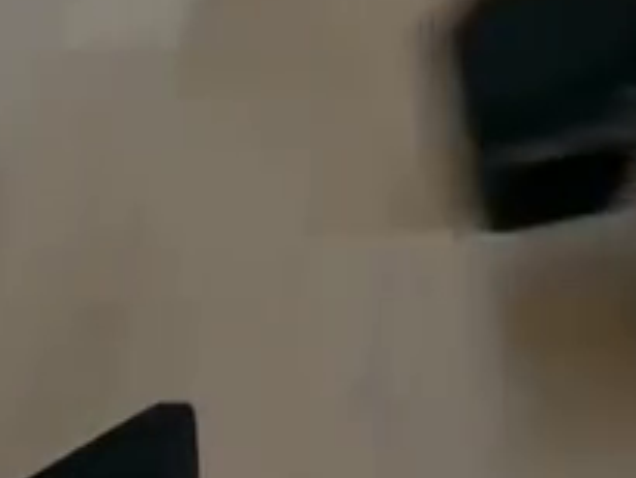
(1) Judge whether the spot at pixel (255, 72) lies more than 10 centimetres away from the camera. (Y/N)
Solution: Y
(2) Let me know the depth of the spot at pixel (240, 162). Spell it out.
Solution: twenty-seven centimetres
(3) Determine whether the spot at pixel (339, 448) is located at a distance greater than 10 centimetres from the camera. (Y/N)
Solution: Y
(4) What's the distance to the spot at pixel (324, 69) from the camera position? Spell it out.
Solution: twenty-eight centimetres
(5) Is it the case that the spot at pixel (35, 200) is closer to the camera than the spot at pixel (479, 107)? (Y/N)
Solution: N
(6) Tell me the distance from the viewpoint to the spot at pixel (187, 38). Spell it out.
Solution: thirty centimetres
(7) Compute the norm of the vector from the spot at pixel (324, 69) to the spot at pixel (339, 448). Spell it out.
Solution: eleven centimetres
